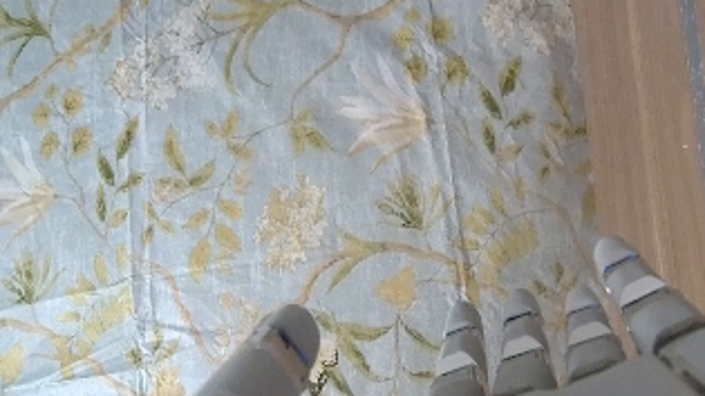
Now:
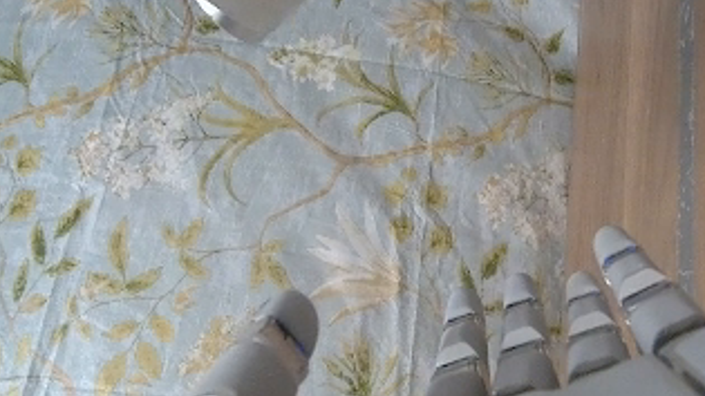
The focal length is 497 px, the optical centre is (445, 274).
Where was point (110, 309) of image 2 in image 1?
[182, 205]
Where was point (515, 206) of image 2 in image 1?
[520, 19]
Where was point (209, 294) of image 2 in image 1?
[261, 171]
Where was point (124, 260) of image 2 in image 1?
[181, 162]
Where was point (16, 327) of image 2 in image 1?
[110, 241]
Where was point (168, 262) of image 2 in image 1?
[219, 153]
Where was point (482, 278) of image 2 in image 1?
[502, 95]
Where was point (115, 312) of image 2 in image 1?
[187, 206]
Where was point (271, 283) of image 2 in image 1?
[312, 148]
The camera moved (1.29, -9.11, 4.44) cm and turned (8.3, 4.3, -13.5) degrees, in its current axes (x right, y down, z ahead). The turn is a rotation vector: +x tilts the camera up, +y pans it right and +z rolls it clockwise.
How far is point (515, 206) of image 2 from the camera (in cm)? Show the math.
Match in image 1: (520, 19)
Lens distortion: small, but non-square pixels can throw off triangulation
Depth by eye ≈ 57.5 cm
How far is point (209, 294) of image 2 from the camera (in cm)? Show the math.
Match in image 1: (261, 171)
Lens distortion: small, but non-square pixels can throw off triangulation
Depth by eye ≈ 48.8 cm
